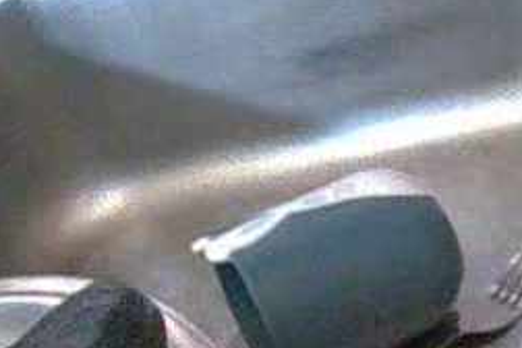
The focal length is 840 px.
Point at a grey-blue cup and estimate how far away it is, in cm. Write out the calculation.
Pixel: (342, 272)
Edges: (238, 325), (444, 214)
Apparent size = sqrt((444 - 238)^2 + (325 - 214)^2) = 234 px
Physical size: about 9.5 cm
Depth = focal length * physical size / apparent size = 840 * 9.5 / 234 = 34.1 cm
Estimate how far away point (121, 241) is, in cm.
48.1
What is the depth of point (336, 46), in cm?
43.5
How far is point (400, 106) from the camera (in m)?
0.45
